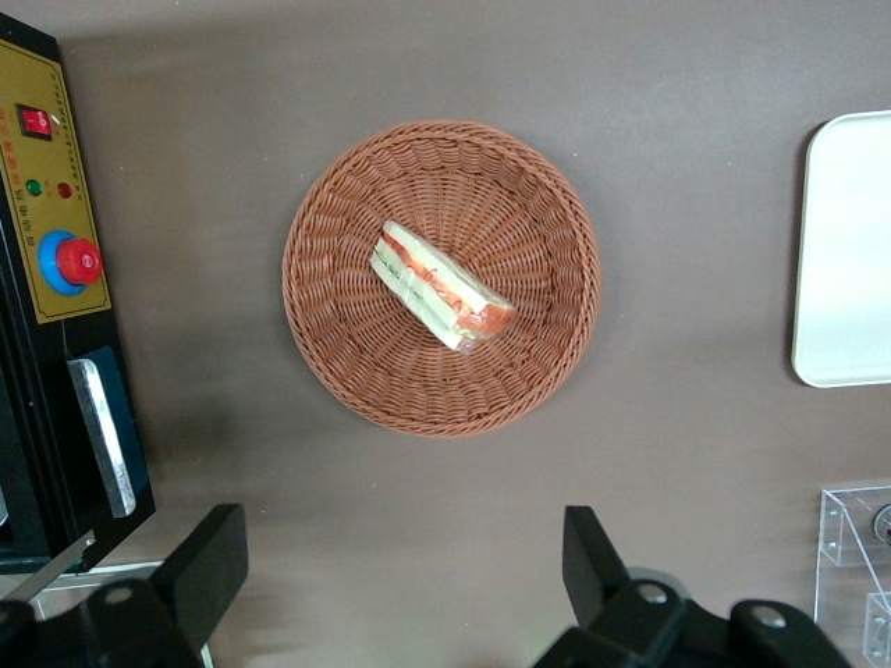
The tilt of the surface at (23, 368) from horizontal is 56°.
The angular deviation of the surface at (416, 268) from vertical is 46°.
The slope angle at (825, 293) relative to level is 0°.
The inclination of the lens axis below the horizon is 77°.
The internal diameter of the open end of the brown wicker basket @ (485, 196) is 27.4 centimetres.
